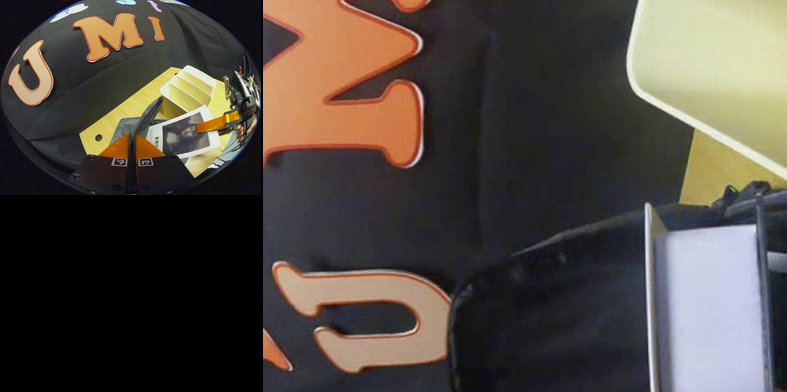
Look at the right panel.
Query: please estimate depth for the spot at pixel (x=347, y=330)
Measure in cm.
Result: 75.4
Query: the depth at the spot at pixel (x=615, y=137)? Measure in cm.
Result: 60.5
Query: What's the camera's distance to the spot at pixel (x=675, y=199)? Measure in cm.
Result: 66.9
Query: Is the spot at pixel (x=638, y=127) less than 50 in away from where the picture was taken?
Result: yes
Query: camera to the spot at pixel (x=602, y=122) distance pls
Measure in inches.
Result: 23.2
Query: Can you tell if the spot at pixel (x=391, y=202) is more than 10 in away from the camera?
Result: yes
